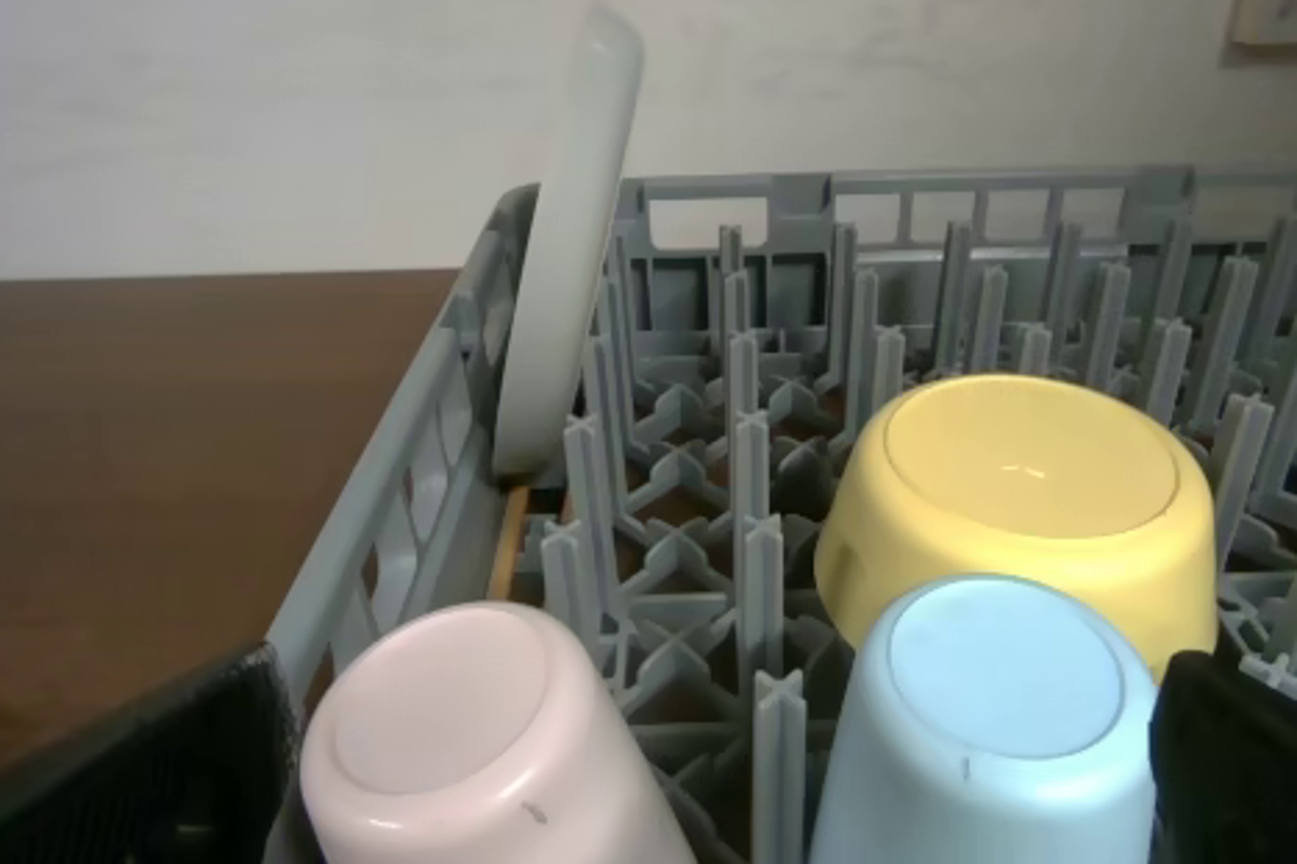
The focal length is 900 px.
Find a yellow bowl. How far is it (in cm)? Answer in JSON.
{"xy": [1026, 490], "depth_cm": 24.3}
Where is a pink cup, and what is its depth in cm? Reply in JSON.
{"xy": [459, 740], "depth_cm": 16.6}
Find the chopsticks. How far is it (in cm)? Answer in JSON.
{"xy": [506, 543], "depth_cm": 34.4}
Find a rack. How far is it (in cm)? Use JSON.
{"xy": [392, 532], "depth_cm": 25.4}
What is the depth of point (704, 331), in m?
0.497
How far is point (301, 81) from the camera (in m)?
0.574
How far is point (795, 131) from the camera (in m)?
0.600
